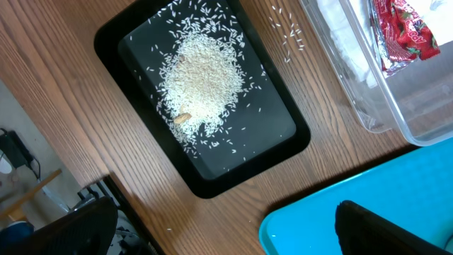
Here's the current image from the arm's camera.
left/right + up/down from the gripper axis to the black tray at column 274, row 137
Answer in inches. 2.8 in to the right, then 3.7 in down
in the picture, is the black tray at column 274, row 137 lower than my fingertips no
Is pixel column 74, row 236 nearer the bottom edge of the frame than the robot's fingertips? yes
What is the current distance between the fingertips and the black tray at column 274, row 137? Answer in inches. approx 10.3 in
